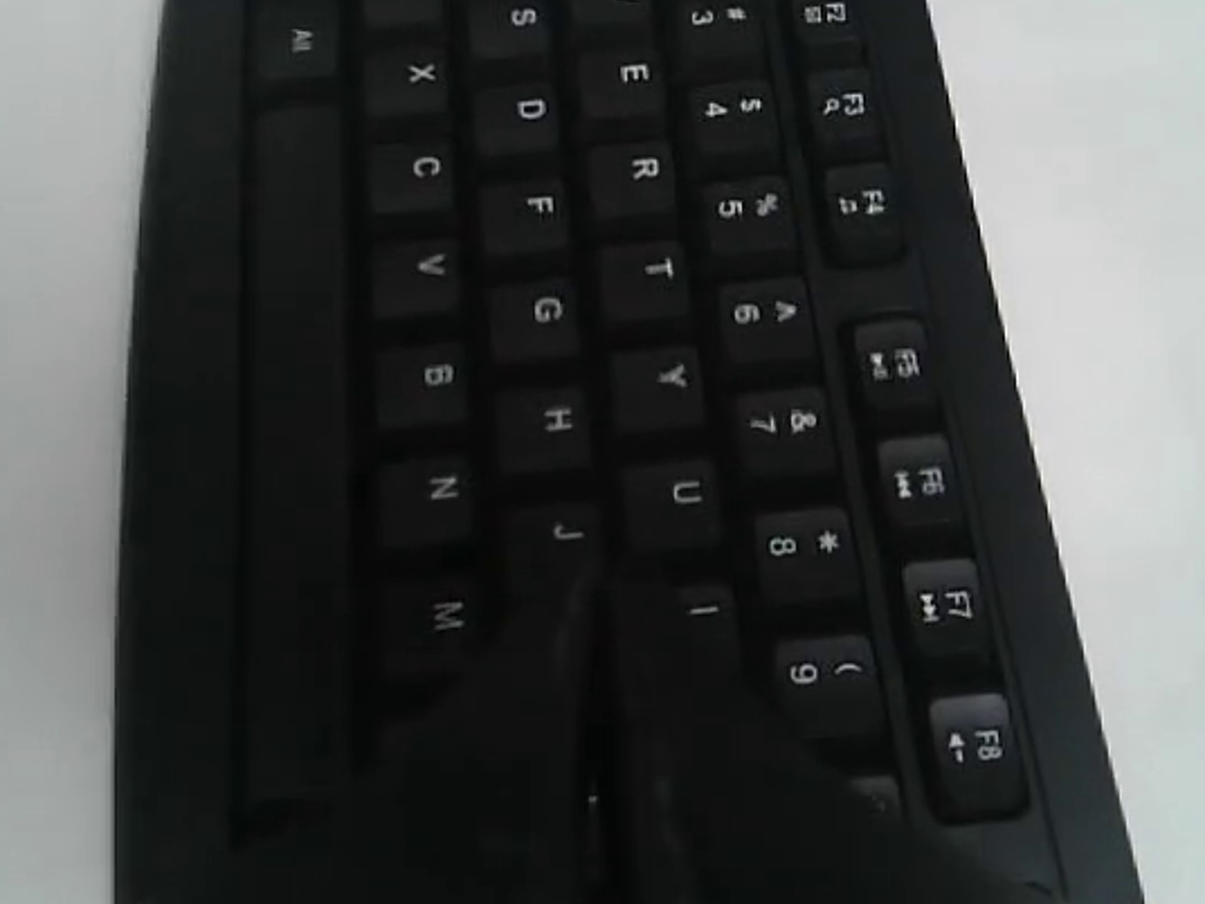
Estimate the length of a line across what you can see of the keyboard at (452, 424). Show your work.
Actual span ≈ 14.2 cm
Endpoints: (130, 419), (1027, 435)
Apparent span = √((1027 − 130)² + (435 − 419)²) = 897 px
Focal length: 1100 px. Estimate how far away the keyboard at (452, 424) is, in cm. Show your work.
Depth = focal length × actual span ÷ apparent span = 1100 × 14.2 ÷ 897 = 17.4 cm
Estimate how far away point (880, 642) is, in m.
0.161
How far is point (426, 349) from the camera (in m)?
0.177
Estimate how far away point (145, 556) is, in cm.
17.2
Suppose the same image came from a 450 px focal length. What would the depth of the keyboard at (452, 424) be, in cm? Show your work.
Depth = focal length × actual span ÷ apparent span = 450 × 14.2 ÷ 897 = 7.1 cm
